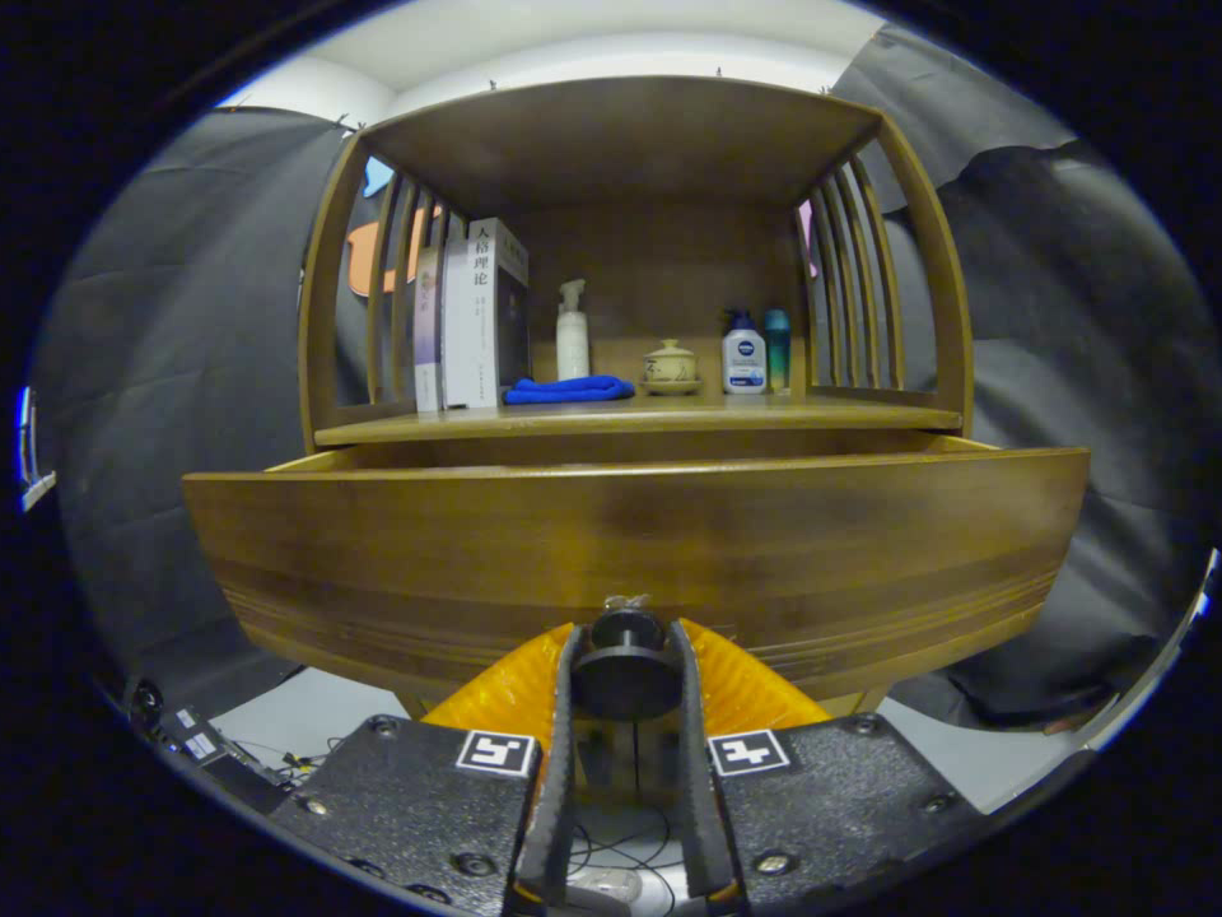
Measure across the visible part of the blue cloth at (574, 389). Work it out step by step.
Real size ≈ 14.6 cm
Edge pixels: (507, 392), (632, 387)
Size in the image = √((632 - 507)² + (392 - 387)²) = 125 px
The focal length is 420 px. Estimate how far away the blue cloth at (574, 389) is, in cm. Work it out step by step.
Distance = focal length · real size / size in the image = 420 · 14.6 / 125 = 49.1 cm
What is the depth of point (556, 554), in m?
0.136
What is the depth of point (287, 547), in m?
0.141
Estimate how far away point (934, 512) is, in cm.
13.2
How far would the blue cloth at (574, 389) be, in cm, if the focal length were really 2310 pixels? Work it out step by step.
Distance = focal length · real size / size in the image = 2310 · 14.6 / 125 = 269.8 cm
